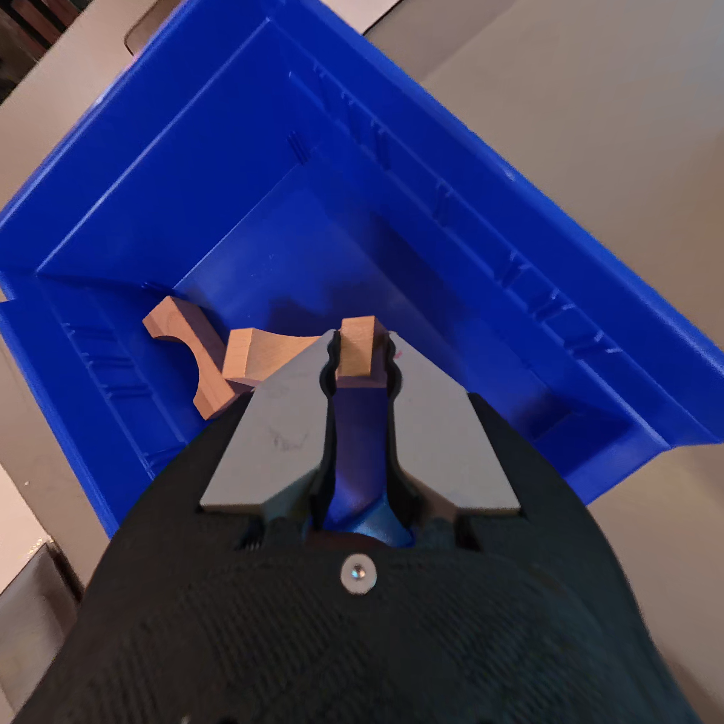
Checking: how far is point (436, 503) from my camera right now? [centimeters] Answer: 6.5 cm
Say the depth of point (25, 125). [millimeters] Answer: 308 mm
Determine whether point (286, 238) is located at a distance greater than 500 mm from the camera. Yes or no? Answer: No
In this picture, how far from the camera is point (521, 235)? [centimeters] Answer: 11.9 cm
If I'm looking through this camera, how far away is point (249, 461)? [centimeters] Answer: 7.3 cm
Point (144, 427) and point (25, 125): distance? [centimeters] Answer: 37.8 cm
